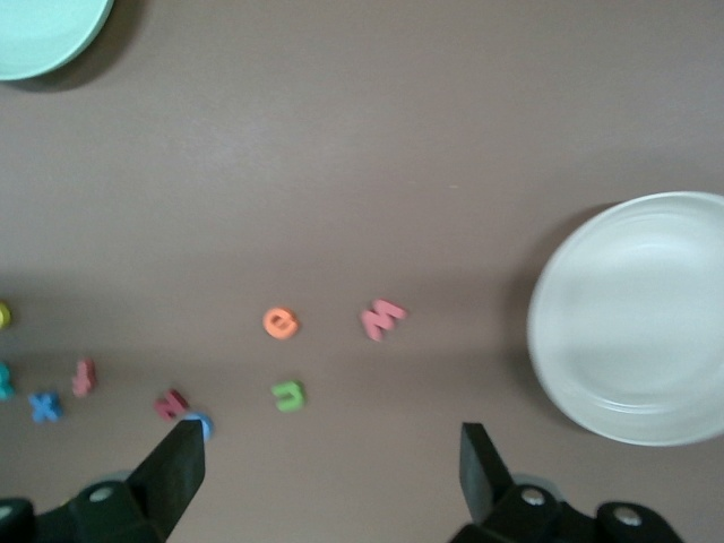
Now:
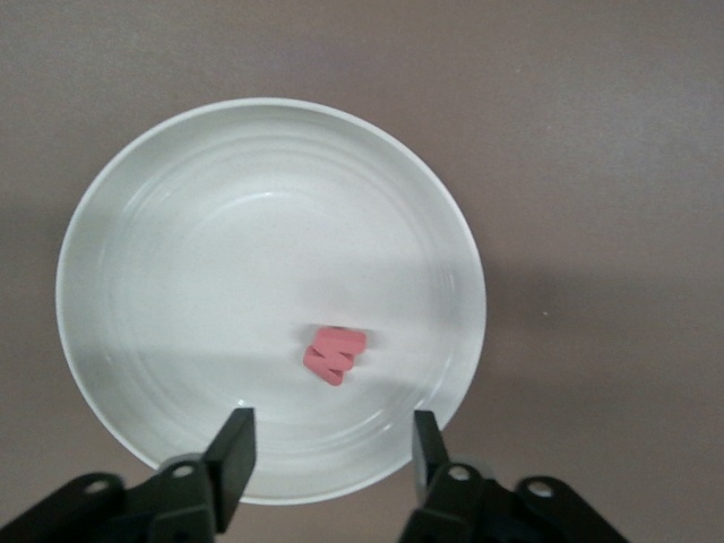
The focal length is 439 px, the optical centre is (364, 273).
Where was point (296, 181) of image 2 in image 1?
[656, 236]
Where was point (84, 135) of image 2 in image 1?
[518, 231]
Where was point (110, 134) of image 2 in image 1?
[533, 228]
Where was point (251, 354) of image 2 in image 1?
[630, 349]
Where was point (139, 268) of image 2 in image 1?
[560, 305]
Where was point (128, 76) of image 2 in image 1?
[544, 193]
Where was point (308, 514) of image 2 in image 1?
[671, 457]
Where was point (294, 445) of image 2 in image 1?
[665, 406]
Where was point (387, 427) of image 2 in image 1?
out of view
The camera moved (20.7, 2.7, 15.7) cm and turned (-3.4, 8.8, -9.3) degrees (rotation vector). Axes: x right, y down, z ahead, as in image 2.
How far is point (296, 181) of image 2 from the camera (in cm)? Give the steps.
Match in image 1: (656, 236)
Lens distortion: small
Without the rotation = (656, 236) rotated by (3.4, -8.8, 9.3) degrees = (572, 253)
Shift in x = 572 - 296 = 276 px
Pixels from centre = 572 - 364 = 208 px
Depth = (focal length * move right - pixels from centre * move ahead) / shift = (439 * 20.7 - 208 * 15.7) / 276 = (9087.3 - 3265.6) / 276 = 5821.7 / 276 = 21.1 cm
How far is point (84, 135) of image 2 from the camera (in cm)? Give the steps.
Match in image 1: (518, 231)
Lens distortion: small
Without the rotation = (518, 231) rotated by (3.4, -8.8, 9.3) degrees = (453, 226)
Shift in x = 453 - 84 = 369 px
Pixels from centre = 453 - 364 = 89 px
Depth = (focal length * move right - pixels from centre * move ahead) / shift = (439 * 20.7 - 89 * 15.7) / 369 = (9087.3 - 1397.3) / 369 = 7690 / 369 = 20.8 cm
